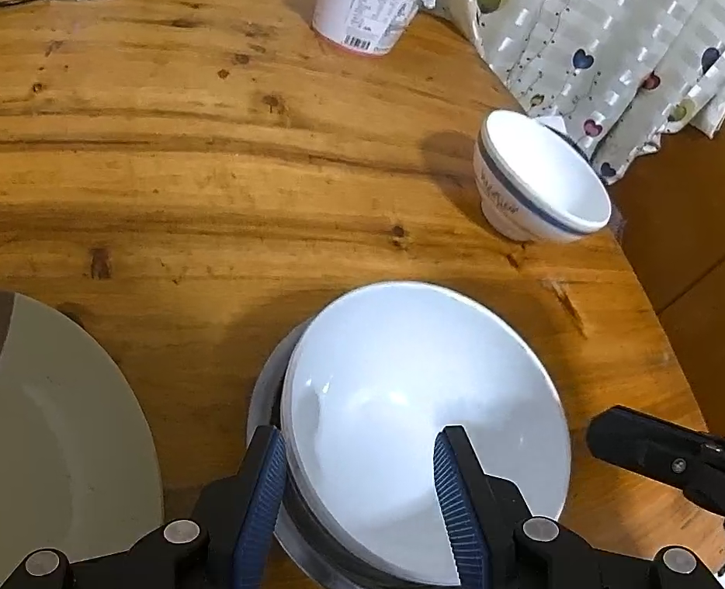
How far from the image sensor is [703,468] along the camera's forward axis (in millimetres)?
115

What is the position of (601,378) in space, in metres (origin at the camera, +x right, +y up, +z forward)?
(0.166, -0.056, 0.297)

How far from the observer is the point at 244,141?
290 millimetres

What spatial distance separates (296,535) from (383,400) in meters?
0.057

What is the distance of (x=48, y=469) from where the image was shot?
0.411 ft

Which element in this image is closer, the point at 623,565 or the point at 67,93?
the point at 623,565

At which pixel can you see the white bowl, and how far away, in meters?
[420, 418], 0.167 meters

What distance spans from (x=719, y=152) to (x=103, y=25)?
3.582 ft

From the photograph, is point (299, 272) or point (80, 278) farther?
point (299, 272)

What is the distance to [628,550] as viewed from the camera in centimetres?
22.3

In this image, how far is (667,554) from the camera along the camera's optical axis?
0.208 ft

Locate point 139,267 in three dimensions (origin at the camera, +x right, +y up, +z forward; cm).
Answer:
(-10.7, 1.4, 21.1)

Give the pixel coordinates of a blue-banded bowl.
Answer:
(546, 185)

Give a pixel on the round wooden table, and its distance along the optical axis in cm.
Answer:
(203, 148), 27.3 cm

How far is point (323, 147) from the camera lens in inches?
12.48

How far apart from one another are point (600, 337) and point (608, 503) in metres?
0.128

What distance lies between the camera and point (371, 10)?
39.0cm

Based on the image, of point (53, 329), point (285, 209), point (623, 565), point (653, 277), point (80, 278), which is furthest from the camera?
point (653, 277)

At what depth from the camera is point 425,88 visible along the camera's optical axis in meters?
0.443

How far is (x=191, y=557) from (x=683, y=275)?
1.110 m
